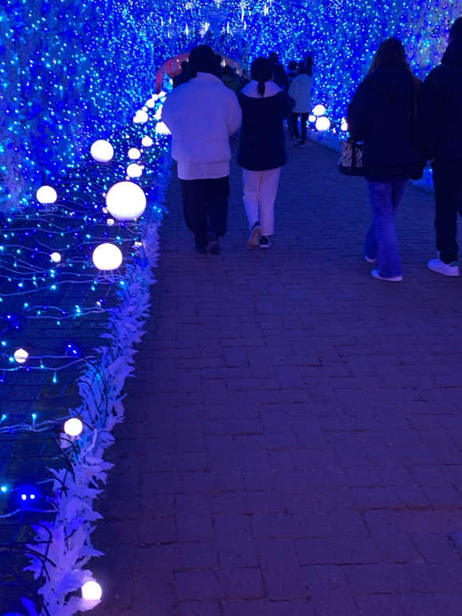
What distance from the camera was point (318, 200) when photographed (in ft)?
31.5

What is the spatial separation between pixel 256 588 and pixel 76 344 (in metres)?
2.36

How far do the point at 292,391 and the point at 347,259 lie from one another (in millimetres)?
2992

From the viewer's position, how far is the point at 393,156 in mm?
5451

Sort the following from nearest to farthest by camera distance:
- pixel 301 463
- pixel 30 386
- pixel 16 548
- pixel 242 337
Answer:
pixel 16 548
pixel 301 463
pixel 30 386
pixel 242 337

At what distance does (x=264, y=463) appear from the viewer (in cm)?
318

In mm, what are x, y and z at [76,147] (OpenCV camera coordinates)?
(-2792, -2908, 11173)

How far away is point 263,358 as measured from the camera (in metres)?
4.35

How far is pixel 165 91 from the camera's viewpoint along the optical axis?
77.2 ft

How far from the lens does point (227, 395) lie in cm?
386

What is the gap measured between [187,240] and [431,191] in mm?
4660

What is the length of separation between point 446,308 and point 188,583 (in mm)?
3512

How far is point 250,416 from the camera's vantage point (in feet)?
11.9

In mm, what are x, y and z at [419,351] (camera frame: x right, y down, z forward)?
(1311, 301, 4434)

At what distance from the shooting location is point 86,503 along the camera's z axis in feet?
9.28

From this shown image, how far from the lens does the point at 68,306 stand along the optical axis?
5.14 metres

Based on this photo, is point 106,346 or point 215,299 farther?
point 215,299

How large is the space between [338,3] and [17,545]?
17710mm

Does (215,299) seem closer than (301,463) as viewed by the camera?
No

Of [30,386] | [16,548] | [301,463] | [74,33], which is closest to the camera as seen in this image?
[16,548]

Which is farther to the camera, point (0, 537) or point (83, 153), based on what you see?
point (83, 153)

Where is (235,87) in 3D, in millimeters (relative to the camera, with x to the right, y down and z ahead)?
(121, -6111, 17157)

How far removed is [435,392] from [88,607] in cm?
243
